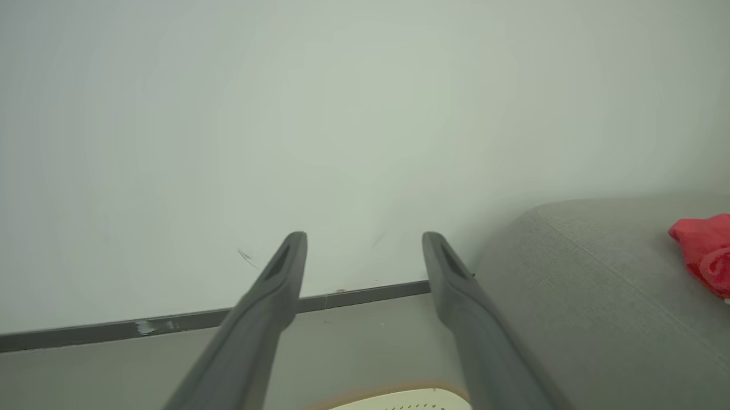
Of the basket at (394, 407) and the spot at pixel (689, 148), the one in front from the camera's view is the basket at (394, 407).
The spot at pixel (622, 36) has a depth from the camera of 490 mm.
Between the spot at pixel (179, 197) and the spot at pixel (221, 260), the one closer to the camera is the spot at pixel (179, 197).
The z-distance from the camera to the spot at pixel (392, 136) is 481 mm.
From where the picture was taken, the spot at pixel (369, 112) is about 446 mm away.
The spot at pixel (120, 273) appears at a camera distance of 478 mm.
